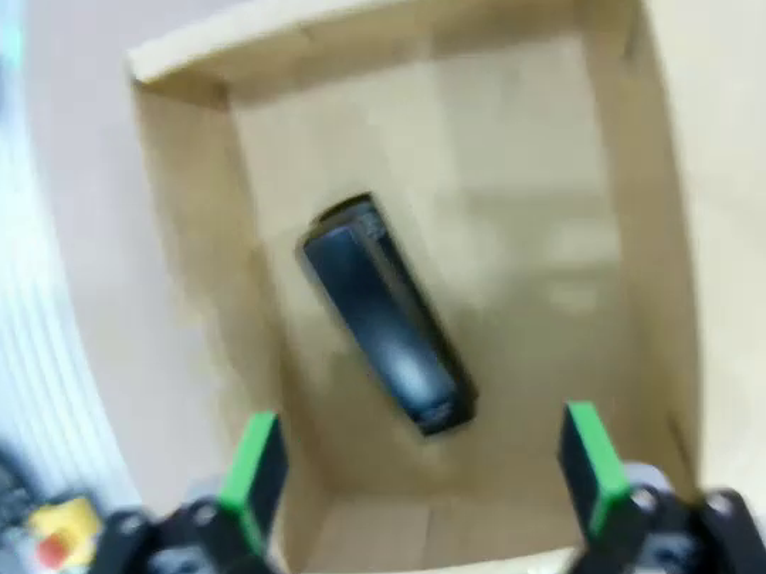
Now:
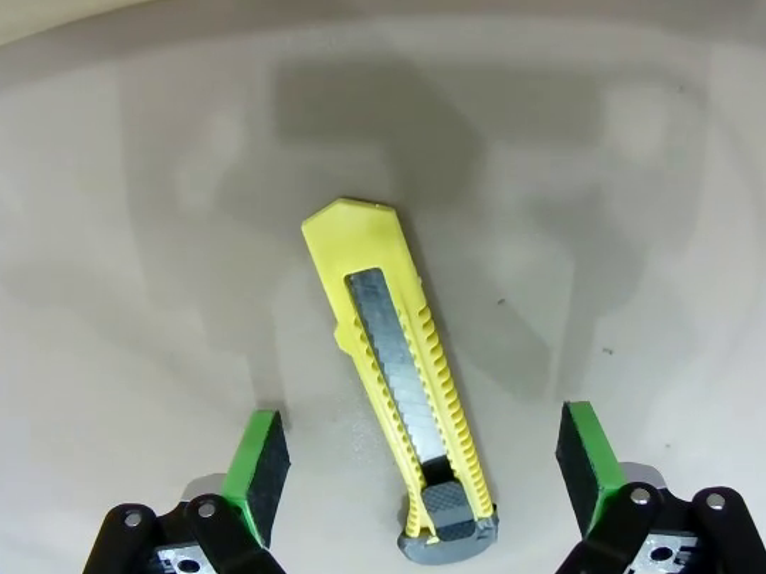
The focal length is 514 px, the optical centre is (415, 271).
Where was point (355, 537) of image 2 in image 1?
out of view
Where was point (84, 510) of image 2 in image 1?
out of view
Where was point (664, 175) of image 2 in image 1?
hidden
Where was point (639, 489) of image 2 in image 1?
on the gripper
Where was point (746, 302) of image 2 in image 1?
hidden
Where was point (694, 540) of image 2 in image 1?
on the gripper
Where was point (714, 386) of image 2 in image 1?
hidden
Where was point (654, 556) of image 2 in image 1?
on the gripper
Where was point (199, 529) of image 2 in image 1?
on the gripper
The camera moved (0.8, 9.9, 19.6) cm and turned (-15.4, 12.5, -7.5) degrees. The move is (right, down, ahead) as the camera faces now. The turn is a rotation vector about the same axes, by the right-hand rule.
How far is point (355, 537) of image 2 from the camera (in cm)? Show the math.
Same point in image 1: out of view, so can't triangulate
Depth ≈ 18.0 cm
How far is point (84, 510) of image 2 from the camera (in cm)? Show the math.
Same point in image 1: out of view, so can't triangulate
Depth ≈ 17.2 cm
